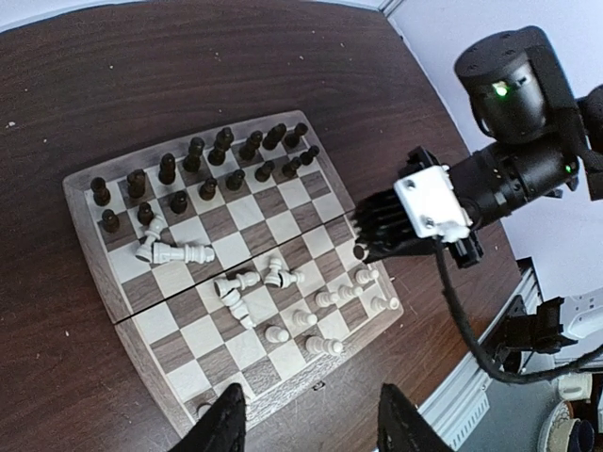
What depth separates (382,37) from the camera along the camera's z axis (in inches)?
22.88

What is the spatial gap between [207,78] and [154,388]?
35.4cm

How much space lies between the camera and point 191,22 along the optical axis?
1.205ft

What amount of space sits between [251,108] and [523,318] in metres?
0.566

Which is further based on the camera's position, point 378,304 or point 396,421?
point 378,304

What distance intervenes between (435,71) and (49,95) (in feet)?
2.394

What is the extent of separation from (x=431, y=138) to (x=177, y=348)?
53.2 centimetres

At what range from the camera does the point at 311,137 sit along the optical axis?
1.232ft

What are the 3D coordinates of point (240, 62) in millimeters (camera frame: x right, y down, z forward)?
(-96, -237, 387)

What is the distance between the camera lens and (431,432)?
0.208 feet

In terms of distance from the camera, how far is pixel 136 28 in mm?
324

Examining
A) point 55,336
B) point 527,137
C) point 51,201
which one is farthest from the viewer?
point 51,201

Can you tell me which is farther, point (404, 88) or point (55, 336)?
point (404, 88)

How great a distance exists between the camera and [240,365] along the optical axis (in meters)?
0.269

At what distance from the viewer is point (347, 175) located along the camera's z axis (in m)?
0.418

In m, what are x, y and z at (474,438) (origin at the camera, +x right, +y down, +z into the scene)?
(0.277, 0.343, 0.411)

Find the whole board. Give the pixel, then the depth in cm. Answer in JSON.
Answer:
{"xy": [94, 235], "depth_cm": 23.5}

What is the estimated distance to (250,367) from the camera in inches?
10.73
